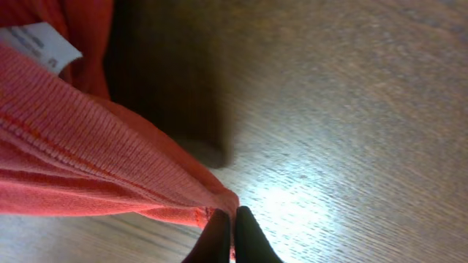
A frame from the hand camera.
how far left-right is the white label relative to the hand
No need to be exact.
7 centimeters to the left
depth of the white label
No need to be exact.
9 centimeters
